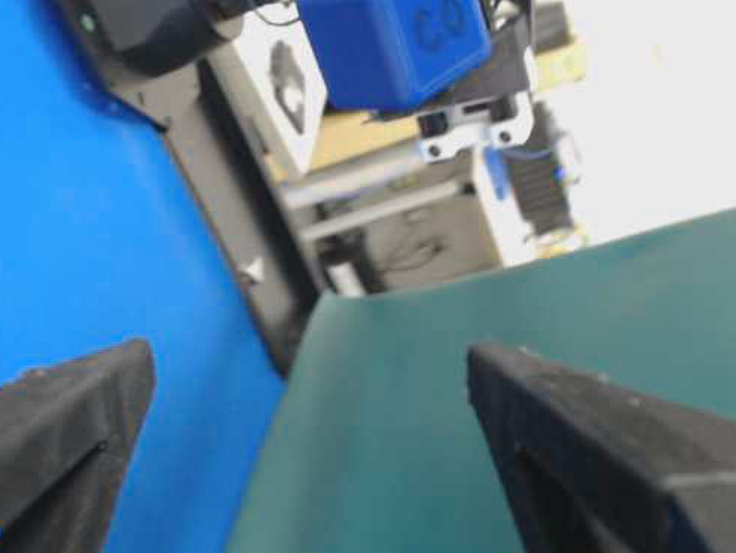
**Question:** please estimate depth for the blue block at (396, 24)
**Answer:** 289 mm.

